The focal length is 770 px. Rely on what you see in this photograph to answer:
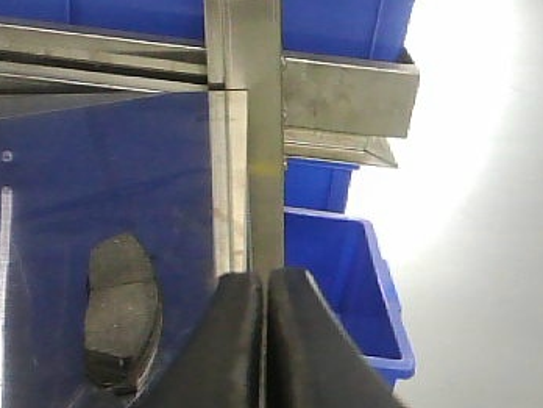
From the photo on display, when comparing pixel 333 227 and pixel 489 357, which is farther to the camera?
pixel 489 357

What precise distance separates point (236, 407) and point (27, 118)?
1.781 feet

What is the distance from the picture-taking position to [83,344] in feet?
1.19

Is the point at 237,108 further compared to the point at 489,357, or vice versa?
the point at 489,357

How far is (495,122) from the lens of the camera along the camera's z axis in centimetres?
224.9

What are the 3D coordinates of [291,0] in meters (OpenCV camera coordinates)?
(0.018, -0.189, 0.702)

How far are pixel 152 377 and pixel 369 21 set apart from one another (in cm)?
46.8

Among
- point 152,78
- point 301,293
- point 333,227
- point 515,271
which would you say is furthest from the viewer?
point 515,271

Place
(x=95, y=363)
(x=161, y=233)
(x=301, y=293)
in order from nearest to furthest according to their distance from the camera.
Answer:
(x=301, y=293) → (x=95, y=363) → (x=161, y=233)

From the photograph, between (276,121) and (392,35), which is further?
(392,35)

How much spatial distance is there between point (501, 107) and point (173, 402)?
93.91 inches

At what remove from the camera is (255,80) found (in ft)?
2.06

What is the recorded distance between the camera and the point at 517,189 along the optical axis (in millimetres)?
1943

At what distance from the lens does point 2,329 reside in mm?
375

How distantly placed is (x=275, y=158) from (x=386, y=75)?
14.1 cm

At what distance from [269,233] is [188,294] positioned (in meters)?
0.32

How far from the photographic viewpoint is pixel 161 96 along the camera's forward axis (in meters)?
0.63

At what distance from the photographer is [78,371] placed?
0.35m

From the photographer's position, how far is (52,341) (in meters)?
0.37

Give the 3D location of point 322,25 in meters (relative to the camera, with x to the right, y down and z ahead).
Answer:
(0.048, -0.168, 0.715)

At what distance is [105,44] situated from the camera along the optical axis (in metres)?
0.70

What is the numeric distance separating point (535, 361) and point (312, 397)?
4.849 feet

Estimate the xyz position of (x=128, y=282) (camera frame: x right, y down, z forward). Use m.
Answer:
(-0.071, 0.039, 0.386)
